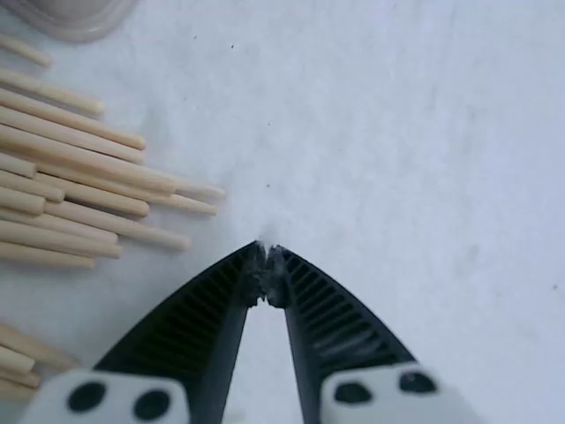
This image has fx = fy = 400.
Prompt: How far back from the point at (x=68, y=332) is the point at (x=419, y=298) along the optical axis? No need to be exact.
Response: The range offset of the point at (x=419, y=298) beyond the point at (x=68, y=332) is 4 cm.

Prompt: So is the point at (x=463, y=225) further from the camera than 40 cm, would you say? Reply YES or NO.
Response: NO

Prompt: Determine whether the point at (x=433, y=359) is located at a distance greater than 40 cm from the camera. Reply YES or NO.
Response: NO

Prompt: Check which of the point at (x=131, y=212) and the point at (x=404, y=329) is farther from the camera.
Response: From the camera's viewpoint, the farther of the point at (x=131, y=212) and the point at (x=404, y=329) is the point at (x=404, y=329).

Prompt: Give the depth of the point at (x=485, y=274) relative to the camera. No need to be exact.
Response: The scene depth at the point at (x=485, y=274) is 19 cm.

